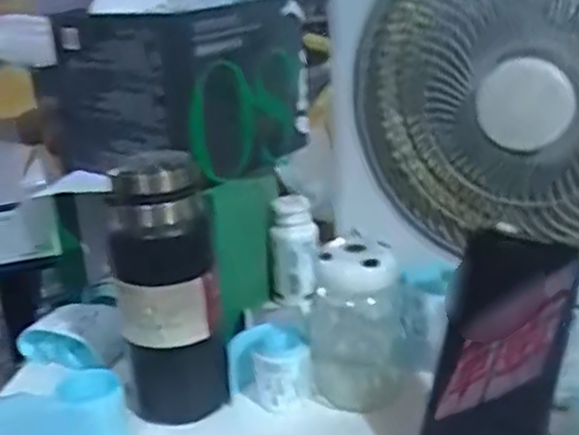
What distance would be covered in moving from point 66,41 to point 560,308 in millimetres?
462

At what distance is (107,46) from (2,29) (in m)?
0.867

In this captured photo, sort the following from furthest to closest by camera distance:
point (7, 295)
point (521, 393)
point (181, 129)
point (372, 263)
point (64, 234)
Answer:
point (7, 295)
point (64, 234)
point (181, 129)
point (372, 263)
point (521, 393)

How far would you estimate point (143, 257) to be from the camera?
1.747 ft

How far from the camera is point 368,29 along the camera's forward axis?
2.248 ft

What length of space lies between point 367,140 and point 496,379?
0.328m

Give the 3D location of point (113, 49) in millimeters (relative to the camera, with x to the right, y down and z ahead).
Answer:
(-148, -141, 603)

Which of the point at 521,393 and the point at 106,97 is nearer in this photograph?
the point at 521,393

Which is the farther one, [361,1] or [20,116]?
[20,116]

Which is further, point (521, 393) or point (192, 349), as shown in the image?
point (192, 349)

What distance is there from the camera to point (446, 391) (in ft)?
1.641

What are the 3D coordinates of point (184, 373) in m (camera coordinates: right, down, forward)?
(-0.084, 0.124, 0.572)

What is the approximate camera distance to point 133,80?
596 mm

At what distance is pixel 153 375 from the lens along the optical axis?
1.860 ft

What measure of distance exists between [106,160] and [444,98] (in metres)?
0.310

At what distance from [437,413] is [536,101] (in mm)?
282

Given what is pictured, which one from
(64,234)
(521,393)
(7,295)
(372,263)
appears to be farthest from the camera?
(7,295)

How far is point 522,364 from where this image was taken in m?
0.486

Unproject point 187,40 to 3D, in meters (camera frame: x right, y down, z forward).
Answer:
(-0.079, -0.137, 0.557)

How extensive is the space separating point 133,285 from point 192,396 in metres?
0.111

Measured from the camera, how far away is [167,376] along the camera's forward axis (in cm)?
57.1

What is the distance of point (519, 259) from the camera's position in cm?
47.6

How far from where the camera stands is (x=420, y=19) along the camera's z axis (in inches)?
26.94
